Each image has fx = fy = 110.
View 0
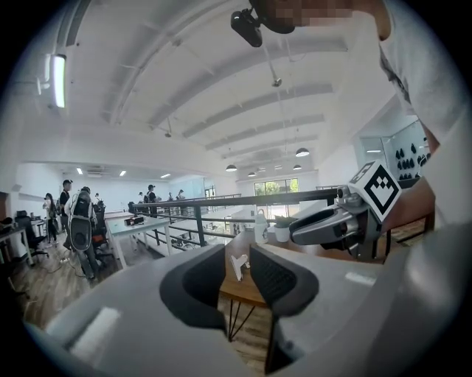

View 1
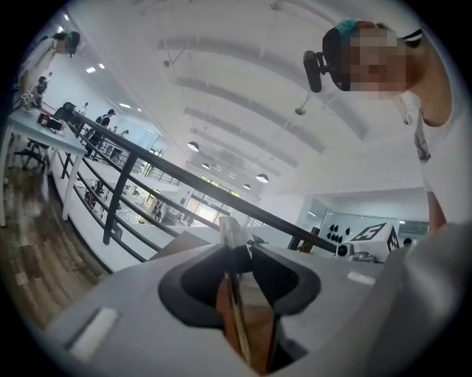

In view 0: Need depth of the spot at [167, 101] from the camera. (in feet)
7.2
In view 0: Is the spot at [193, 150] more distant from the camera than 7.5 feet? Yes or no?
Yes
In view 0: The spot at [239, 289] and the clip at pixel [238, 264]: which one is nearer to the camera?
spot at [239, 289]
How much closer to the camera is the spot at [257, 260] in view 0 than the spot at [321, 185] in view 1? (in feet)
8.6
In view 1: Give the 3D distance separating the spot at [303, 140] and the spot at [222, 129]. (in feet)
10.1
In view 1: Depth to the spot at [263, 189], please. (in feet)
22.0
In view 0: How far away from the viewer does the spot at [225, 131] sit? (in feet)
14.0
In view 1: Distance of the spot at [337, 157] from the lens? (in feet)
8.1
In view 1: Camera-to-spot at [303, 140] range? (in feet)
9.8
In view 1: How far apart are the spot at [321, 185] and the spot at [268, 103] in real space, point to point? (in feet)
9.0
